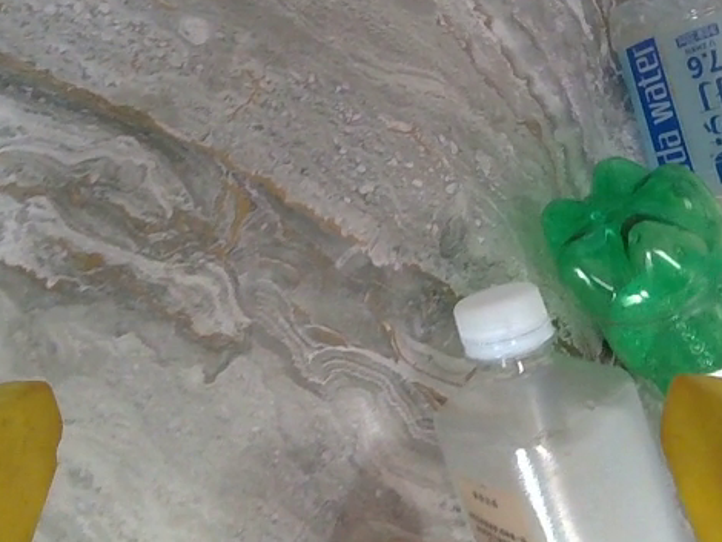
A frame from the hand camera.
With pixel columns counted from the left edge, is the white-capped bottle near (547, 442)'s column minus the centre column positive or negative? -> Positive
After applying np.flipud to the image, which would appear lower, the green bottle near (642, 251) or the blue-labelled bottle near (712, 79)? -> The blue-labelled bottle
Suppose someone rolled the blue-labelled bottle near (712, 79) directly at the white-capped bottle near (547, 442). Would it head toward the right or left of the photo? -> Left
Mirror this picture across its vertical midline: is the blue-labelled bottle near (712, 79) now right or left of centre? -> Left
If pixel rows were numbered from the bottom of the photo upward, which of the white-capped bottle near (547, 442) or the blue-labelled bottle near (712, 79) would sit on a lower-numbered row? -> The white-capped bottle
